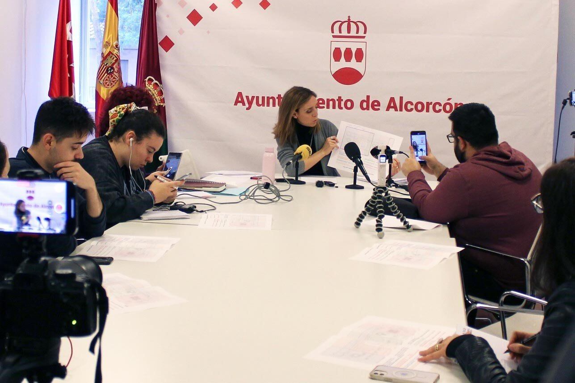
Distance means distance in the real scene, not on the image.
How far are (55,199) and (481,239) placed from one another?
2024 mm

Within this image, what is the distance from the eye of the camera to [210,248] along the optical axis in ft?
6.52

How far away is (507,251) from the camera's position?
7.91ft

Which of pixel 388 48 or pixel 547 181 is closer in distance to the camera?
pixel 547 181

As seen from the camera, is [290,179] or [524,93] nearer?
[290,179]

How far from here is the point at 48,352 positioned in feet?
2.62

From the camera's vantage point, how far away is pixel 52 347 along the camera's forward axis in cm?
81

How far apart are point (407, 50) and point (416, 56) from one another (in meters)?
0.08

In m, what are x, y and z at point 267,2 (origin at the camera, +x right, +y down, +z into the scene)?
(-0.16, -1.49, 4.60)

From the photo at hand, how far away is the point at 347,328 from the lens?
4.32 ft

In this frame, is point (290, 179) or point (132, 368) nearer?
point (132, 368)

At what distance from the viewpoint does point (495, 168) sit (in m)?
2.41

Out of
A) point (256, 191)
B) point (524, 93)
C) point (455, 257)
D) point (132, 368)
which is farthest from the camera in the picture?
point (524, 93)

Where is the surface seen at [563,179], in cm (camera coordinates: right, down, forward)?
(53, -2, 113)

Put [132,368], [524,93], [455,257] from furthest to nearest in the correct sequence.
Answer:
[524,93] → [455,257] → [132,368]

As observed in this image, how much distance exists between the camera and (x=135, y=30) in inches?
193

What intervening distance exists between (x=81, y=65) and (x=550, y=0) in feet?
12.4

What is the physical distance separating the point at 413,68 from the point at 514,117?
0.86m

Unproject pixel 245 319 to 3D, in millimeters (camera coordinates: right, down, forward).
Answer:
(-97, 298, 1355)

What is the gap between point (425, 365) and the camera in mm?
1161

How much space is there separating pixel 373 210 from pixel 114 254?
1127mm

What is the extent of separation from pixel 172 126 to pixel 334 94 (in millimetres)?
1352

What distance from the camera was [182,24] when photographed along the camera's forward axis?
15.4ft
